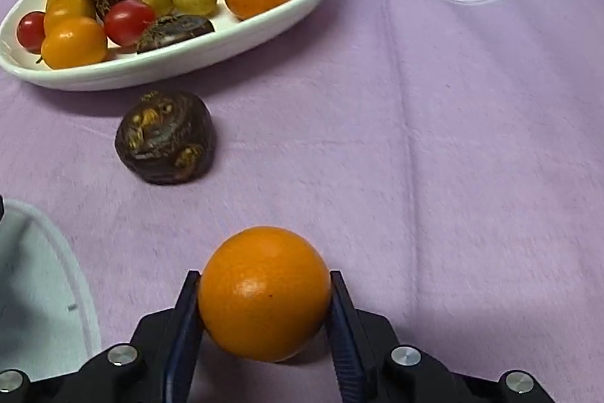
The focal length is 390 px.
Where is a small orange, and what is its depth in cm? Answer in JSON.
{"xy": [264, 300], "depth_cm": 9.5}
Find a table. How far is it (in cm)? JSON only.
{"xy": [517, 132], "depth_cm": 15.2}
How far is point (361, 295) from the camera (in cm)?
12.6
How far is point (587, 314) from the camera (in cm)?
10.1
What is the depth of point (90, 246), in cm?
14.9
